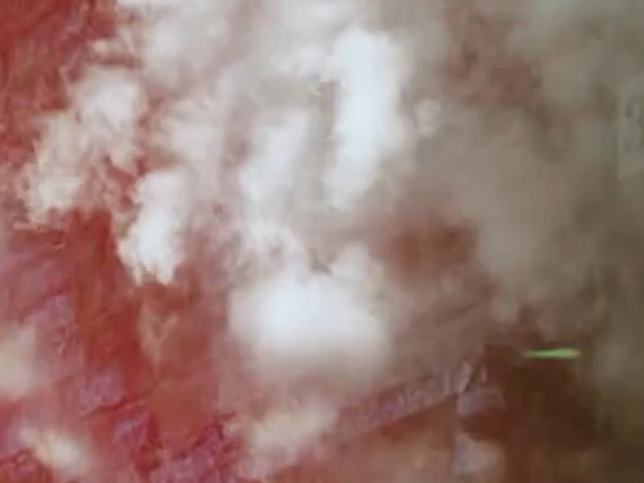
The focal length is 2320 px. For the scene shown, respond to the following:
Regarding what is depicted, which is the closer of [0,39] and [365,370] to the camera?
[365,370]

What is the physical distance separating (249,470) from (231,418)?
195 millimetres

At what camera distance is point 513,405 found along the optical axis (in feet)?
13.6

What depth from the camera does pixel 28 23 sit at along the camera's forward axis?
243 inches

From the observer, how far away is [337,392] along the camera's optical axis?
4.77m

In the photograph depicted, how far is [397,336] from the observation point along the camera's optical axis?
4.68 m

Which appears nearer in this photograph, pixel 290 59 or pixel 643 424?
pixel 643 424

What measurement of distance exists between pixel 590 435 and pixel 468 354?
415 mm

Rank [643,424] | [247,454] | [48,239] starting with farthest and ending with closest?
1. [48,239]
2. [247,454]
3. [643,424]

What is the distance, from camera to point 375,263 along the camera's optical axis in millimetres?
4771

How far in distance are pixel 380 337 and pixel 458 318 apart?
0.26 metres

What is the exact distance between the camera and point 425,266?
4.64 m

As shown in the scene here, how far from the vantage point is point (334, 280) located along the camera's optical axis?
4880 millimetres

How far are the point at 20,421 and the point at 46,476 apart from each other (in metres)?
0.23

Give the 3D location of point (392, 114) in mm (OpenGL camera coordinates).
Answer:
(146, 264, -4833)

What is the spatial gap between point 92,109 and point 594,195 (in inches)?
74.2

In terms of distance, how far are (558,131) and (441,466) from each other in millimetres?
675

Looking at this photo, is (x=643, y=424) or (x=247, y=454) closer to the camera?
(x=643, y=424)

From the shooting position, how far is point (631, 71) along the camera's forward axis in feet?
14.1

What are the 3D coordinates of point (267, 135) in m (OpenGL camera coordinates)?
(-0.12, 0.24, -5.22)

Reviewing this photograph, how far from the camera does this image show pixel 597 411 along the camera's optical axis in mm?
4102

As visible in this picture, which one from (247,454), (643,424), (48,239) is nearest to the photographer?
(643,424)

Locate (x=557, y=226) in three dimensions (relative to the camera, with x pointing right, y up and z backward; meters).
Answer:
(0.44, 0.03, -4.33)
